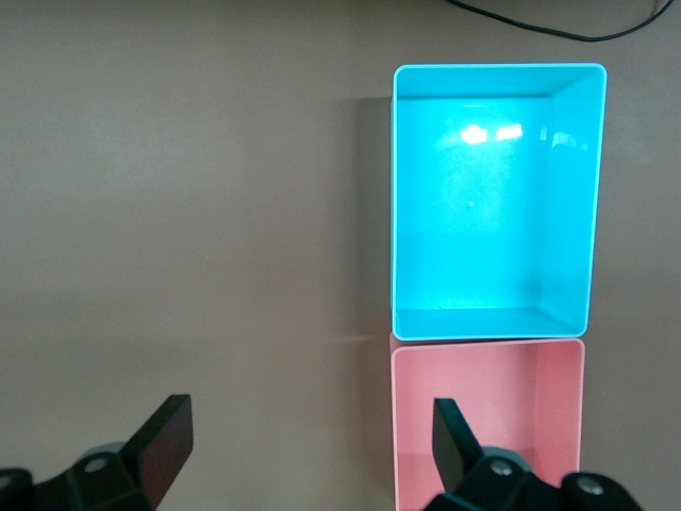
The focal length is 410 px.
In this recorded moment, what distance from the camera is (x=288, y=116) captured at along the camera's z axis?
1.849 ft

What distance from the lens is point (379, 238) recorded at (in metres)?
0.59

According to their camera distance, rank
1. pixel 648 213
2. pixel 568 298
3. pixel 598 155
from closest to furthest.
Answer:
pixel 598 155
pixel 568 298
pixel 648 213

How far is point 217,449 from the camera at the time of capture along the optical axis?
0.63 m

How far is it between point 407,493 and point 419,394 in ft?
0.54

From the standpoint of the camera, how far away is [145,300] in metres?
0.60

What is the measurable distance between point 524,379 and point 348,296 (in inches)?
11.52

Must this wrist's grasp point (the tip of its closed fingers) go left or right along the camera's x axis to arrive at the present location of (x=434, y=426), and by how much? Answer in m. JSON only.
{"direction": "right", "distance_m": 0.043}

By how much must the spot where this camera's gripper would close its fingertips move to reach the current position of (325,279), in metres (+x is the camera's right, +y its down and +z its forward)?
(-0.015, -0.028, 0.431)

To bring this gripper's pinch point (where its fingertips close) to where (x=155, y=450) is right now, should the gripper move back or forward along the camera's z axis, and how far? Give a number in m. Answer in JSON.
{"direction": "back", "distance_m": 0.043}

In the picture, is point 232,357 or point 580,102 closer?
point 580,102

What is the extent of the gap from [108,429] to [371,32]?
69.6 cm

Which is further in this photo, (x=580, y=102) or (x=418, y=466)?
(x=418, y=466)

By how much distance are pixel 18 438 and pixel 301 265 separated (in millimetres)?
513

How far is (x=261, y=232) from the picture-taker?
586 mm

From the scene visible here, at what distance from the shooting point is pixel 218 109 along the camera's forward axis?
562 mm

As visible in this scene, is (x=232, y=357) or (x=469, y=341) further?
(x=232, y=357)

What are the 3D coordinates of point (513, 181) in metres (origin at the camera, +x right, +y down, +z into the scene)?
(0.239, -0.106, 0.576)

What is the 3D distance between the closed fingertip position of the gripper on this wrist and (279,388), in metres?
0.48

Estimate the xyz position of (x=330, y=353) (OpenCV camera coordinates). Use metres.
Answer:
(-0.019, 0.143, 0.610)

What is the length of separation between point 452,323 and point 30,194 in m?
0.62

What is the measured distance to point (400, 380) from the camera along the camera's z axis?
613mm

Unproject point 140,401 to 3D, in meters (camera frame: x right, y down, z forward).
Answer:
(-0.306, 0.219, 0.619)

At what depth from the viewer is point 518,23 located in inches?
21.51

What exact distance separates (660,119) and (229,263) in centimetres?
63.4

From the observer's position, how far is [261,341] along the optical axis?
607 millimetres

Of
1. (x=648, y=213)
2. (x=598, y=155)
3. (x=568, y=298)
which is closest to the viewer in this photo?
(x=598, y=155)
